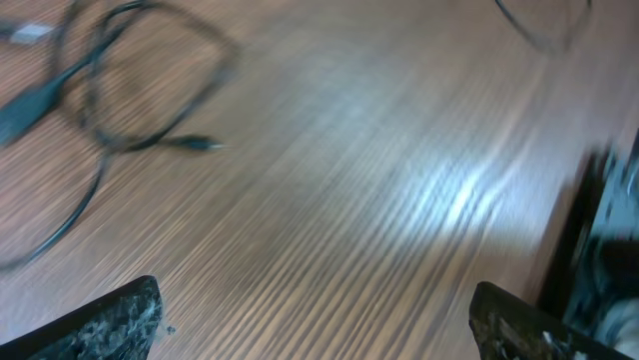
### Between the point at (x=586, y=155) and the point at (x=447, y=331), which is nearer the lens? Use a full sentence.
Checking the point at (x=447, y=331) against the point at (x=586, y=155), the one with less depth is the point at (x=447, y=331).

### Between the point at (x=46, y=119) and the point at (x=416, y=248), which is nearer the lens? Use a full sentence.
Checking the point at (x=416, y=248) against the point at (x=46, y=119), the one with less depth is the point at (x=46, y=119).

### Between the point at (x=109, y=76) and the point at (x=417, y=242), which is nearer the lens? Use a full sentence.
Checking the point at (x=417, y=242) against the point at (x=109, y=76), the one with less depth is the point at (x=109, y=76).

